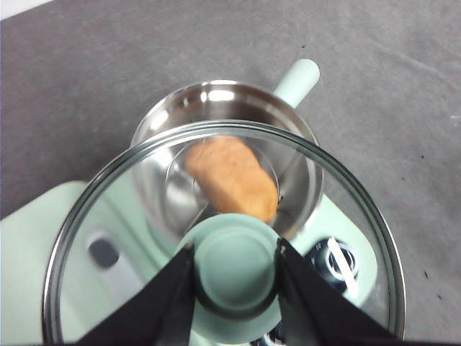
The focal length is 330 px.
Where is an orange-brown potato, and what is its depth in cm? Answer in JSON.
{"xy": [226, 169], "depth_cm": 26.3}
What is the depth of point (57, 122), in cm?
41.2
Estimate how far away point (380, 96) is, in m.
0.504
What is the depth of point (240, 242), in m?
0.113
